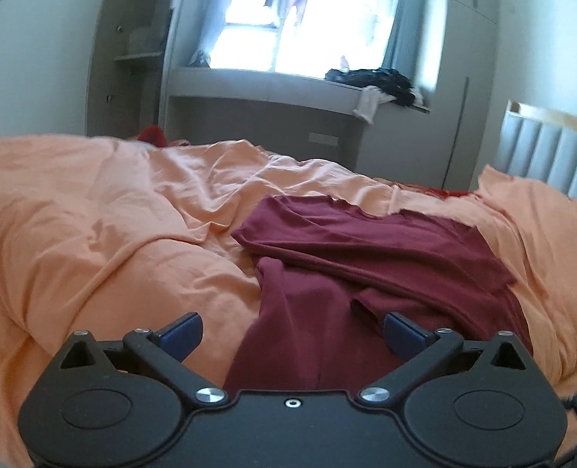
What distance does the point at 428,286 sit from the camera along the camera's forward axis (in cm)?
29.0

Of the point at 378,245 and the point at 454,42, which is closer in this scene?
the point at 378,245

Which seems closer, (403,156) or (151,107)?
(403,156)

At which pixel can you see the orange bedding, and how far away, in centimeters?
(102, 251), 25.0 centimeters

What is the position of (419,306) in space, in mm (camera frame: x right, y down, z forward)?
(130, 71, 250)

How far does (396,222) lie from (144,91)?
8.142 feet

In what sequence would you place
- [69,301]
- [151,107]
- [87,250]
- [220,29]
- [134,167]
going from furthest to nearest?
[151,107] > [220,29] > [134,167] > [87,250] > [69,301]

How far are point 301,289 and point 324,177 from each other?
479 mm

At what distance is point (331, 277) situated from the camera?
0.999 ft

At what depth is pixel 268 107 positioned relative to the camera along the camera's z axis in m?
2.14

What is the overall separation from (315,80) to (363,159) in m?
0.65

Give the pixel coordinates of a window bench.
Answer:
[290, 96]

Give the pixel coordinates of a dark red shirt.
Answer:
(346,257)

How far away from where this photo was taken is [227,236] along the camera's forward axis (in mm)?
453

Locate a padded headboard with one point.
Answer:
[545,153]

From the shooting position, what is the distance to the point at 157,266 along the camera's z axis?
242mm

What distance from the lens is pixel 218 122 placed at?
7.104ft

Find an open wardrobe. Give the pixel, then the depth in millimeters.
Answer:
[132, 63], 1686 millimeters

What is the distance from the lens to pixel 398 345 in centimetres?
11.9

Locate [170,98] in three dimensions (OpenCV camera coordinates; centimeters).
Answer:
(-82.3, -95.6, 167.5)

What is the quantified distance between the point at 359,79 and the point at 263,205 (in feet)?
5.54

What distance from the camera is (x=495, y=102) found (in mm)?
1598
